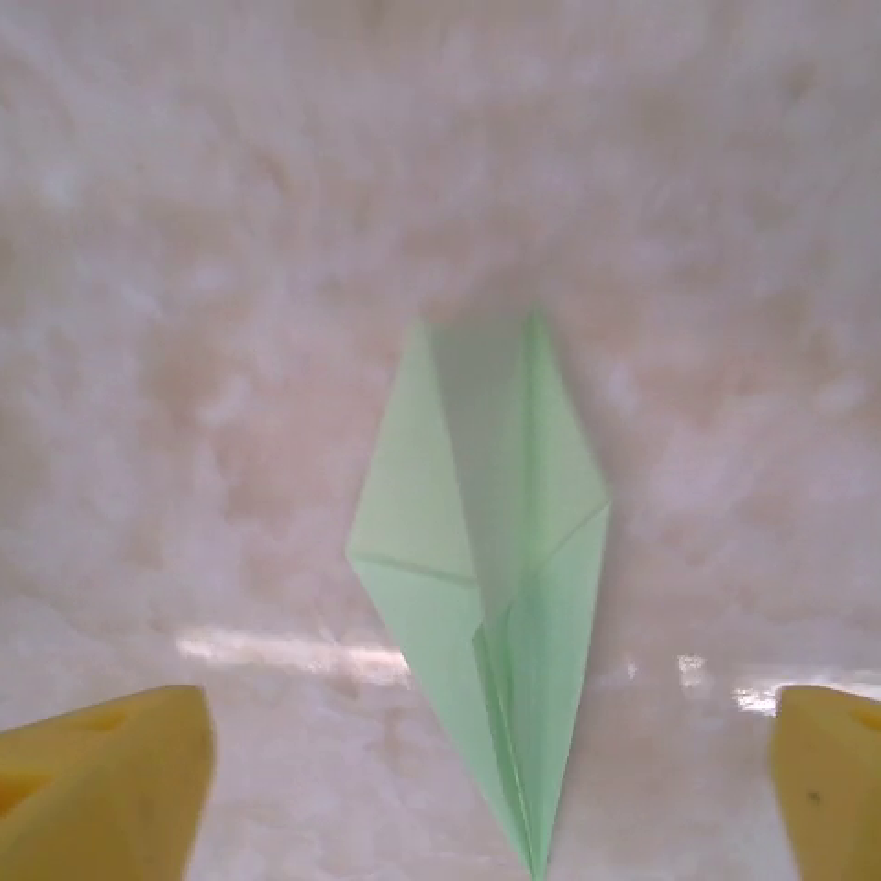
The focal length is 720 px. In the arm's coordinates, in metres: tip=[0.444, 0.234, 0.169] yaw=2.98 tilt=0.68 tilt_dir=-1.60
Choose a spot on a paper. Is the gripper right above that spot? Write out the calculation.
Paper: pixel (478, 536)
Where the gripper would land: (538, 651)
Gap right in the picture ~ -0.022 m
Gap up in the picture ~ 0.040 m
Picture right, in the arm's axes = (cos(yaw), sin(yaw)) = (cos(2.98), sin(2.98)) = (-0.987, 0.161)
Picture up, in the arm's axes = (-sin(yaw), cos(yaw)) = (-0.161, -0.987)
Move = gap right * picture right + gap up * picture up = -0.022 * (-0.987, 0.161) + 0.040 * (-0.161, -0.987) = (0.015, -0.043) m
Goal = tip + move = (0.444, 0.234) + (0.015, -0.043) = (0.459, 0.191) m
Distance to move = sqrt(0.015**2 + (-0.043)**2) = 0.046 m
Lined up (within 0.02 m)? 0.046 >= 0.02, so no
